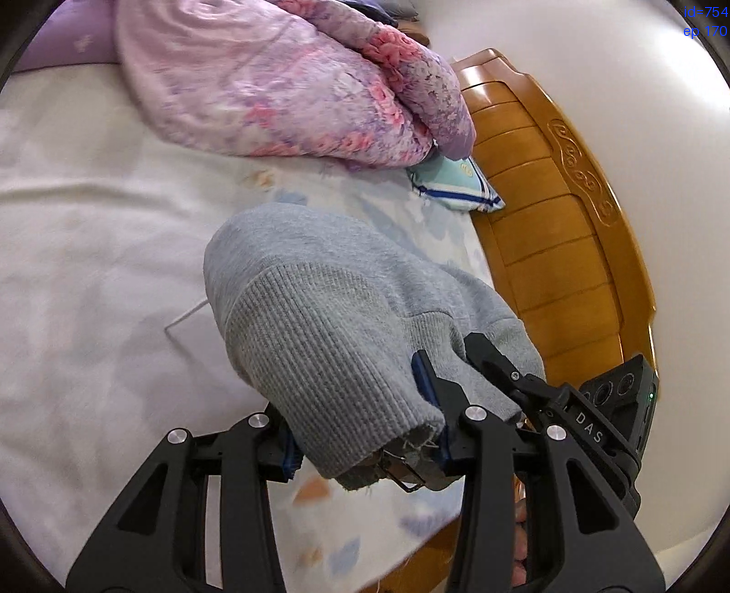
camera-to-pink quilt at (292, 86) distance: 351 millimetres
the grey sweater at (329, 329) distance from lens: 84 millimetres
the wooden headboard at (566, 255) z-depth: 753 millimetres
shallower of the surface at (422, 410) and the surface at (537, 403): the surface at (422, 410)
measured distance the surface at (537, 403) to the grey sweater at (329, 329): 118 millimetres
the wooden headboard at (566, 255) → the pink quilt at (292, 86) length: 911 millimetres
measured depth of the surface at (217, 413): 243 millimetres
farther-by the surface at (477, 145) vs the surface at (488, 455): 911 millimetres
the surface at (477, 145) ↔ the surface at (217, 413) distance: 1204 millimetres
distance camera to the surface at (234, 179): 351 millimetres
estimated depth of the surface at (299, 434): 74 millimetres
